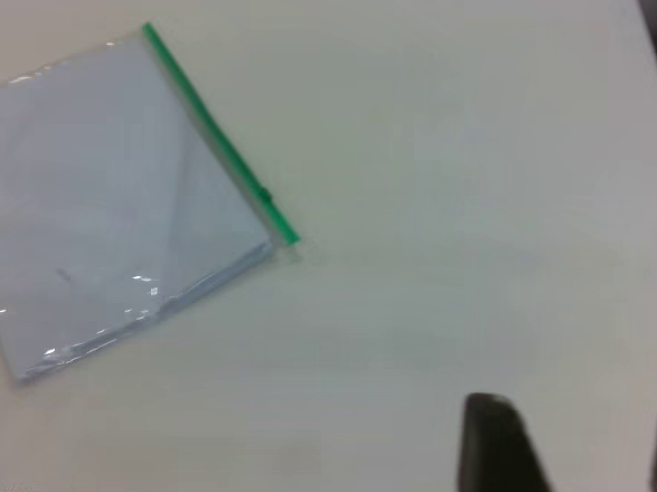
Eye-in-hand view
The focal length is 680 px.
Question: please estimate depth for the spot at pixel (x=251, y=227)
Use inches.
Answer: 21.7 in

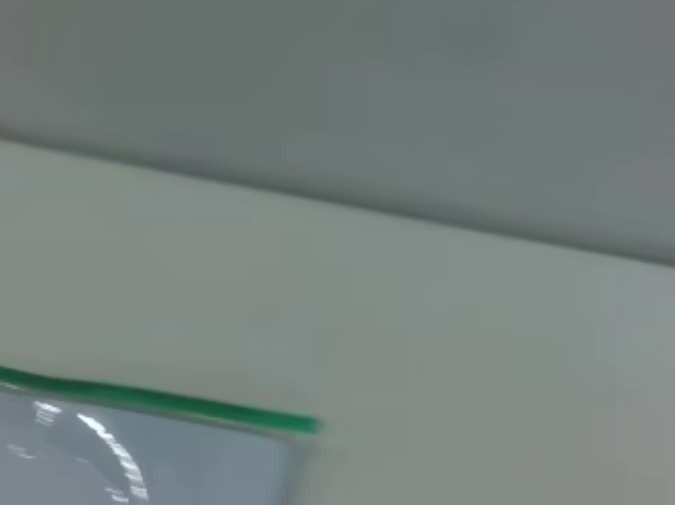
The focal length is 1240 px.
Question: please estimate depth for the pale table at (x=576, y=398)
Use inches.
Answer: 29.3 in

